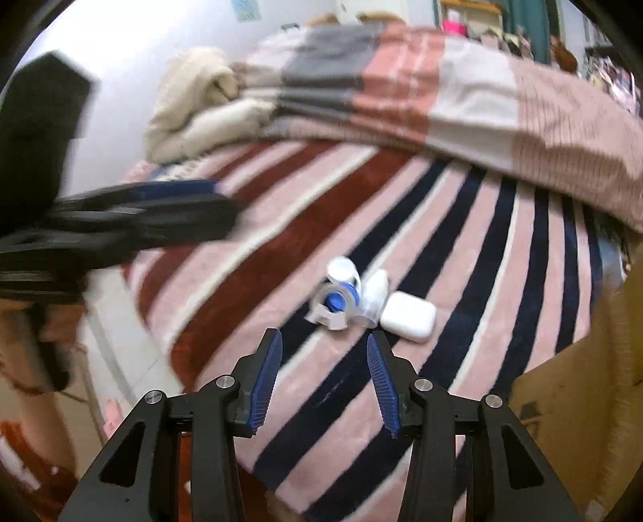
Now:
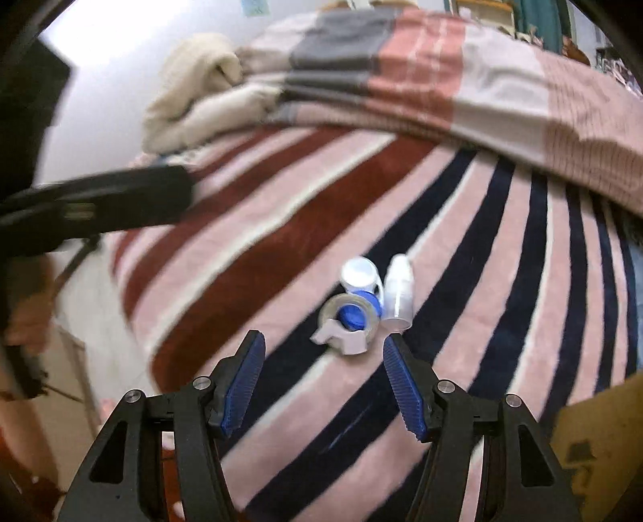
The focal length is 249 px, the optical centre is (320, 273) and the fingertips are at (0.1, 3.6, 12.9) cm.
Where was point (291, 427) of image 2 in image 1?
[291, 388]
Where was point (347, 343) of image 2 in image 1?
[332, 322]
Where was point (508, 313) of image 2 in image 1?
[465, 300]
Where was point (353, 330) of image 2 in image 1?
[337, 312]
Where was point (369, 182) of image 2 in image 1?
[352, 193]
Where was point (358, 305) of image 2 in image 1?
[340, 293]
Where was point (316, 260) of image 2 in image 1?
[307, 260]
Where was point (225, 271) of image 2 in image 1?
[233, 271]
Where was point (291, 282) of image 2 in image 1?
[288, 278]
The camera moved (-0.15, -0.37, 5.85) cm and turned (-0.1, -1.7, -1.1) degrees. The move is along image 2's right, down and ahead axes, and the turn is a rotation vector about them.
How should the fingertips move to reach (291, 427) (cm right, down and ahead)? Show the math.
In image 1: (291, 388)
Lens distortion: too large to triangulate
Depth ≈ 14.6 cm
Right of the camera ≈ -2.0 cm
Down from the camera ≈ 10.5 cm
From the fingertips = (right, down, depth) − fingertips = (-2.0, 10.5, 14.6) − (0.1, 3.6, 12.9) = (-2.1, 6.9, 1.7) cm
Would closing now pinch that exact spot? no
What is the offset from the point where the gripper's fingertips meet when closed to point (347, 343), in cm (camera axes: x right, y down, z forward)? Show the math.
In image 1: (332, 322)
Lens distortion: too large to triangulate
Depth ≈ 16.4 cm
Right of the camera ≈ 1.8 cm
Down from the camera ≈ 4.8 cm
From the fingertips = (right, down, depth) − fingertips = (1.8, 4.8, 16.4) − (0.1, 3.6, 12.9) = (1.7, 1.2, 3.5) cm
Would closing now pinch that exact spot? no
